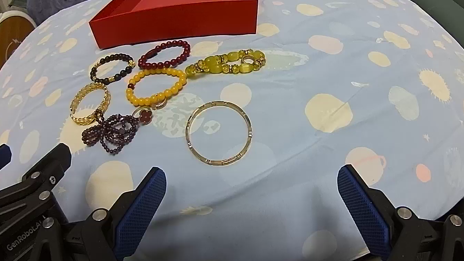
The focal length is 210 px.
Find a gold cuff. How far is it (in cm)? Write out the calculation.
Position in the image: (240, 154)
Edge pixels: (185, 133), (251, 133)
Size in pixels = 251 - 185 = 66 px
Real size ~ 5.5 cm
Distance = focal length * real size / size in pixels = 210 * 5.5 / 66 = 17.5 cm
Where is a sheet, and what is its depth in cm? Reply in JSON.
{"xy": [363, 82], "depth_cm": 21.4}
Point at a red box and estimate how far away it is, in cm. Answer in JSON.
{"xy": [154, 20], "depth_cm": 23.6}
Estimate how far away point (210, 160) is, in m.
0.16
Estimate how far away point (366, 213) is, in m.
0.07
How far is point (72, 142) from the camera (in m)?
0.16
